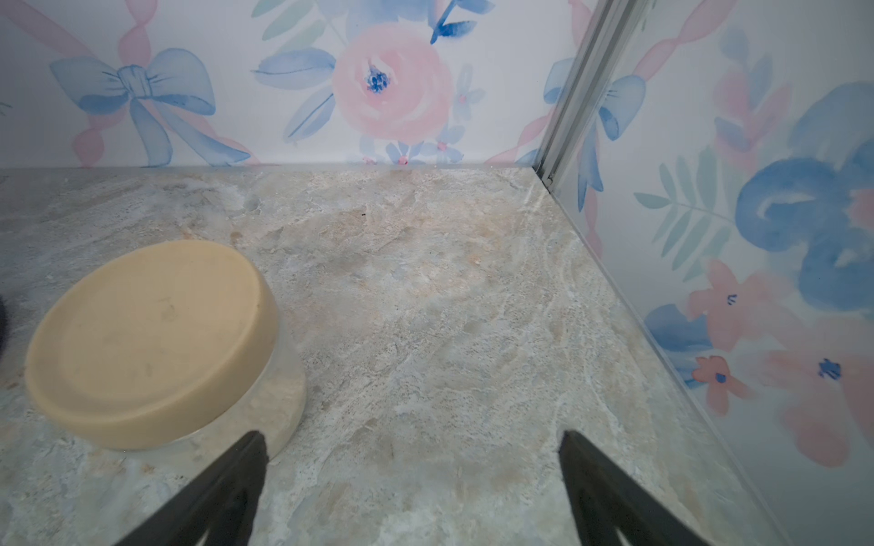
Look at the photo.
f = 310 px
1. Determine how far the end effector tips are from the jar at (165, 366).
3.8 inches
